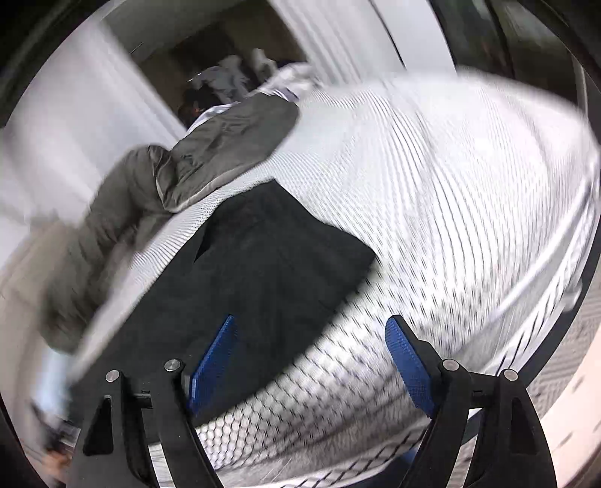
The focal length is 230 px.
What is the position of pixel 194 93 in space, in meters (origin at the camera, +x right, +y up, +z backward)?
(-1.705, 2.391, -2.466)

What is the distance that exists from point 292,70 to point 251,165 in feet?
3.646

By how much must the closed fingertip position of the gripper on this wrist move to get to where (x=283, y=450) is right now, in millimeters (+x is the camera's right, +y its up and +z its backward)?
(-23, -120, -9)

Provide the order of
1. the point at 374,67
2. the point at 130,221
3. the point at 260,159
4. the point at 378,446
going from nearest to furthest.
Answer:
the point at 378,446 < the point at 260,159 < the point at 130,221 < the point at 374,67

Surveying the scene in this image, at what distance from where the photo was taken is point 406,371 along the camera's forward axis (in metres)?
0.082

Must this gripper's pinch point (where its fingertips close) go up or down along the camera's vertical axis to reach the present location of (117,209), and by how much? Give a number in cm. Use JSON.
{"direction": "up", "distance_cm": 22.8}

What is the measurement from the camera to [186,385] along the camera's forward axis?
62 millimetres

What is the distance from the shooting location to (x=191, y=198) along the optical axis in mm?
617

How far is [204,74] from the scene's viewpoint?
7.848 ft

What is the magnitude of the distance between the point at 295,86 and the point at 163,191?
0.893 m

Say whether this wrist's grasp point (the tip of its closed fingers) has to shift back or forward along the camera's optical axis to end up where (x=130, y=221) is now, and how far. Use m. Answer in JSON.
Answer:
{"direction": "forward", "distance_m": 0.612}

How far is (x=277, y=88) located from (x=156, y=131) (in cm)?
100.7

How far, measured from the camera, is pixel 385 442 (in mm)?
120

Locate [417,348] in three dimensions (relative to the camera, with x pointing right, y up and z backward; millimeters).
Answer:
(43, -37, -81)

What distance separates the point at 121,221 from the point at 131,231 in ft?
0.222

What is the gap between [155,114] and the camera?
3.997ft

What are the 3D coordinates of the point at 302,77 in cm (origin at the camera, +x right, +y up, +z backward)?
(-4.9, 111.2, -112.9)

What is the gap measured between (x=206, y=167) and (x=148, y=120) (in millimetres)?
1316

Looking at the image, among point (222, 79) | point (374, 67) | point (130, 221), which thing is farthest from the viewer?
point (222, 79)

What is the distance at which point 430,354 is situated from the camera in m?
0.076

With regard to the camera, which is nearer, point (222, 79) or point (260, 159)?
point (260, 159)

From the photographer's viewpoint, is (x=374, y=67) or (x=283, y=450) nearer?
(x=283, y=450)

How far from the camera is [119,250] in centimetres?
70.3

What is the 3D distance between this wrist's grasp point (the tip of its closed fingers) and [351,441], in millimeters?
104

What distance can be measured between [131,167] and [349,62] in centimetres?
172.5

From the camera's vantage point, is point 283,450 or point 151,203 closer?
point 283,450

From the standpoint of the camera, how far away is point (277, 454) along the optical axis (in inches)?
5.38
